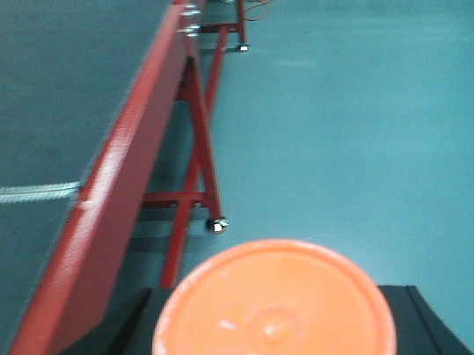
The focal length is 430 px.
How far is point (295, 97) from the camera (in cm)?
217.8
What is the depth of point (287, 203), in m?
1.595
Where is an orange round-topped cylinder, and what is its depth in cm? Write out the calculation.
Position in the image: (274, 337)
Endpoints: (155, 330), (395, 330)
Apparent size = 395 − 155 = 240 px
Real size ≈ 4.9 cm
Distance from the camera = focal length × real size / apparent size = 430 × 4.9 / 240 = 8.8 cm
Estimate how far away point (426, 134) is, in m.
1.878
